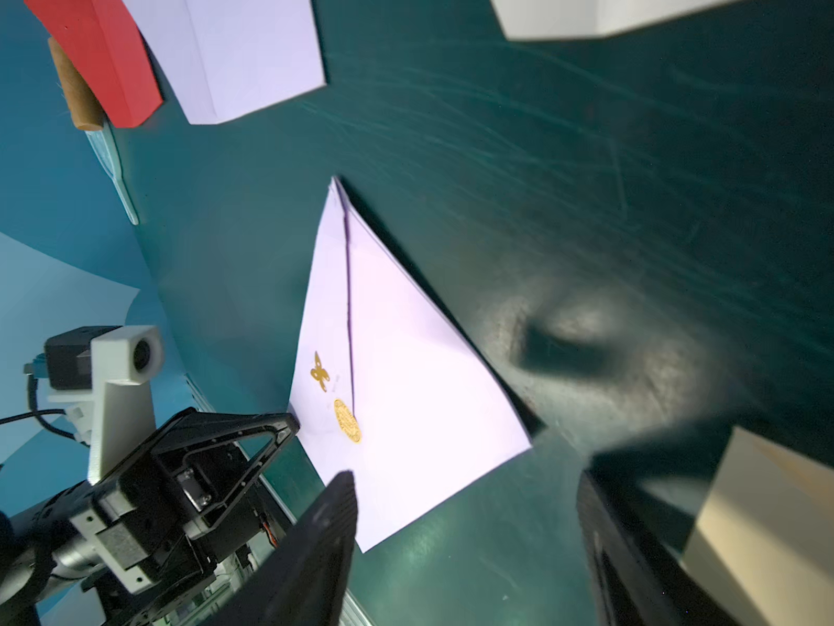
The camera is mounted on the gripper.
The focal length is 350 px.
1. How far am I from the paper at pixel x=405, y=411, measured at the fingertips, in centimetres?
The straight-line distance between the gripper tips and the paper at pixel x=405, y=411 is 6.0 cm.
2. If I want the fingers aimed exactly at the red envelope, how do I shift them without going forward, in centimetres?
To line the gripper up with the red envelope, it should move 30.0 cm left and 13.9 cm up.
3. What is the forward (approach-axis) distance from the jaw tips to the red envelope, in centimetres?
The red envelope lies ahead of the gripper tips, along the gripper axis, by 27.9 cm.
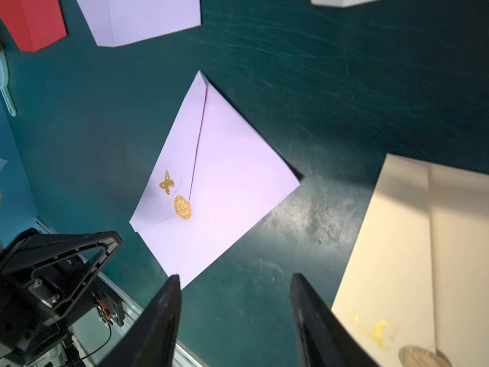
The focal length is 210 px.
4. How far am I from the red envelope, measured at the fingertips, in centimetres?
The straight-line distance between the gripper tips and the red envelope is 40.0 cm.
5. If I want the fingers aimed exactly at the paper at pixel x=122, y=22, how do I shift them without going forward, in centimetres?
To line the gripper up with the paper at pixel x=122, y=22, it should move 10.0 cm left and 11.7 cm up.
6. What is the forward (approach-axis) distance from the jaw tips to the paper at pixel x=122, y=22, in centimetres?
The paper at pixel x=122, y=22 lies ahead of the gripper tips, along the gripper axis, by 15.6 cm.
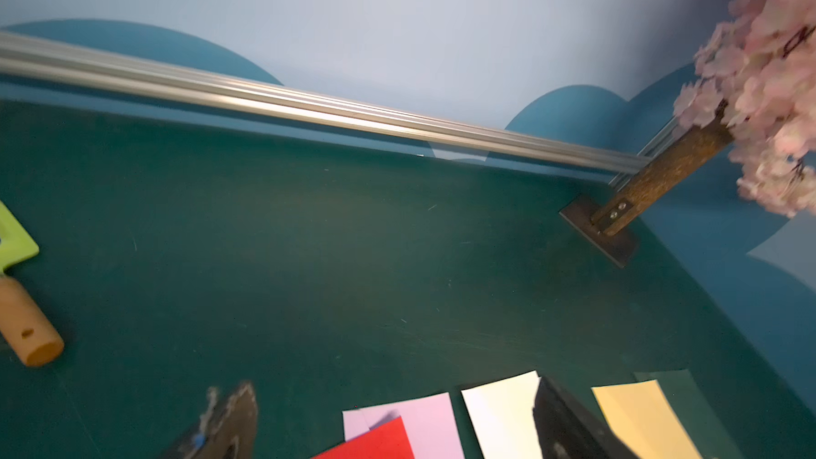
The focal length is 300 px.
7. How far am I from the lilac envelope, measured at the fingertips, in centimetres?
The straight-line distance between the gripper tips and the lilac envelope is 24.3 cm.
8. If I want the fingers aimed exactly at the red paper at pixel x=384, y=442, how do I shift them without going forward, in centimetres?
To line the gripper up with the red paper, it should move 0.9 cm left and 20.6 cm down.
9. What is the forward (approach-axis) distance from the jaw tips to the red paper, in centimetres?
The red paper lies ahead of the gripper tips, along the gripper axis, by 9.3 cm.
